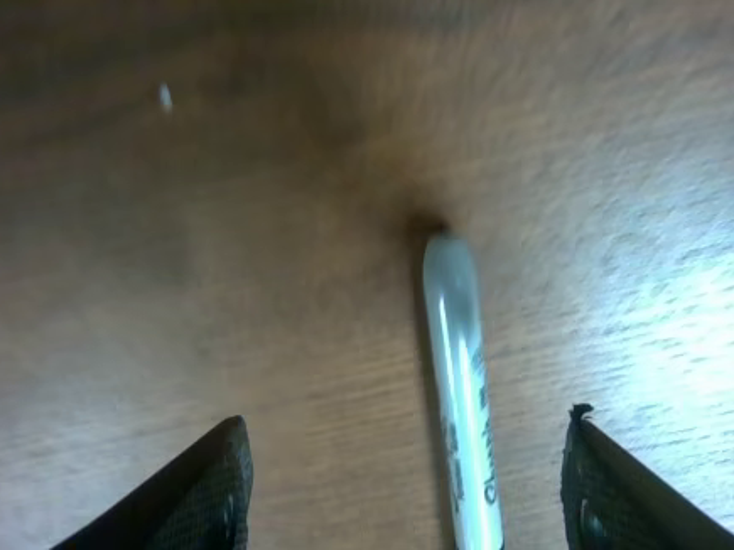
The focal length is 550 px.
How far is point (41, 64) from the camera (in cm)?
10.6
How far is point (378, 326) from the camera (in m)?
0.13
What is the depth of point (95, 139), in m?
0.11
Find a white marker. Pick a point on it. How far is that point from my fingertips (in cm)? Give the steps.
Where the fingertips would meet: pixel (407, 445), depth ≈ 9.5 cm
White marker: pixel (453, 306), depth ≈ 11.6 cm
Forward = object depth - fingertip depth = 11.6 - 9.5 = 2.1 cm
Right of the fingertips ≈ 1.0 cm
Down from the fingertips ≈ -2.2 cm
Distance = sqrt(forward^2 + right^2 + down^2) = sqrt(2.1^2 + 1.0^2 + (-2.2)^2) = 3.2 cm
